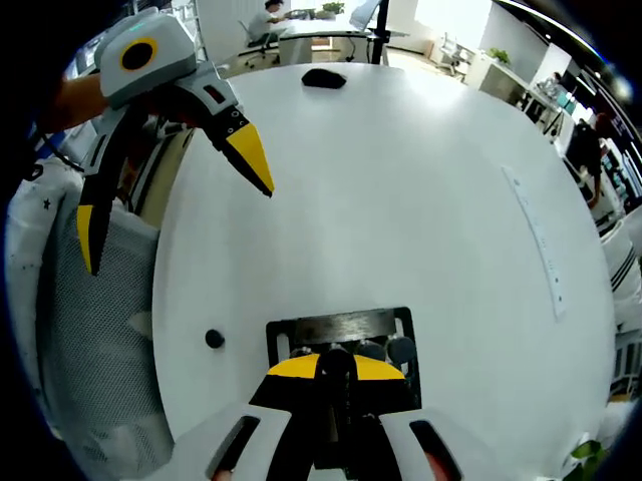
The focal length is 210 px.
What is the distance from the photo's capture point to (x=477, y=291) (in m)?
0.207

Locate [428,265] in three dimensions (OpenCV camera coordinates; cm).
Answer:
(10.7, 1.0, 21.6)

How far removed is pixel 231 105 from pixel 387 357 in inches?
7.83

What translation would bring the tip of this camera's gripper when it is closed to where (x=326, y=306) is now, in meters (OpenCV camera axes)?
(-0.009, -0.014, 0.073)

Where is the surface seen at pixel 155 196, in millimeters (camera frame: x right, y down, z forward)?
(-1272, -433, 1110)

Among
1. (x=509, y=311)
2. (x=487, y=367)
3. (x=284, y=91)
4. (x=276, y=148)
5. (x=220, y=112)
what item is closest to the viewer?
(x=220, y=112)

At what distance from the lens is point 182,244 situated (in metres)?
0.216

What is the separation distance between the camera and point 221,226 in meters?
0.225

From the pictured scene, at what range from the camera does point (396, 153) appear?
10.82 inches

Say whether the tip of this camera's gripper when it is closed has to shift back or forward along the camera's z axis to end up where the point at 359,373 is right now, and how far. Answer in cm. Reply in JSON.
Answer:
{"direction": "back", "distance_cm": 4.0}

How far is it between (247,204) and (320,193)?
0.089 m

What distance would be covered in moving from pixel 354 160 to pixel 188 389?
0.348 metres

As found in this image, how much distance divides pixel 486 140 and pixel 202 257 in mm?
554

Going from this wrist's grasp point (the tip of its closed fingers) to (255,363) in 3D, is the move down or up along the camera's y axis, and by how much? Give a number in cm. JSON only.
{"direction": "down", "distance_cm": 4.1}

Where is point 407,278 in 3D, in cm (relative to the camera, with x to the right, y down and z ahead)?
(7.9, 2.3, 21.0)

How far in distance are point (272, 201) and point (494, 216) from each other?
311mm

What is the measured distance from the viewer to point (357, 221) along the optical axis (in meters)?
0.231

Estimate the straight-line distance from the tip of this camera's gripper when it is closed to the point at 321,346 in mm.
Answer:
24

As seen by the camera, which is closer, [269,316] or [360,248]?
[269,316]

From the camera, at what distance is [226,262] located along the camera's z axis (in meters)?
0.211

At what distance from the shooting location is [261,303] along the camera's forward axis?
197 mm

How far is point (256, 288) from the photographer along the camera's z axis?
0.202 meters

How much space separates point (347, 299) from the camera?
0.662ft

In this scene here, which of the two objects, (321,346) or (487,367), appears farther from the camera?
(487,367)

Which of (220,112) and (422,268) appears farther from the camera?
(422,268)

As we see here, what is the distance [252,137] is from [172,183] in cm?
155.6

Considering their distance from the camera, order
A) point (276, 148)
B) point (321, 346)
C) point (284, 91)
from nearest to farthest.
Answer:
point (321, 346) < point (276, 148) < point (284, 91)
